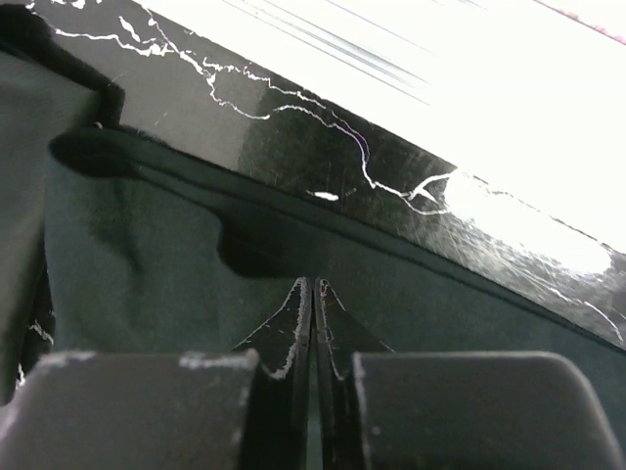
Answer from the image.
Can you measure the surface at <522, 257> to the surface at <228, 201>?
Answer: 13.0 cm.
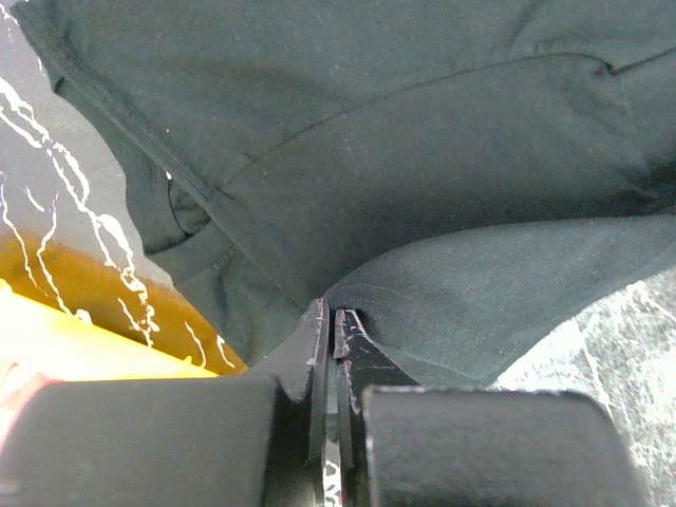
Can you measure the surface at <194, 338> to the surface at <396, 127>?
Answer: 19.3 cm.
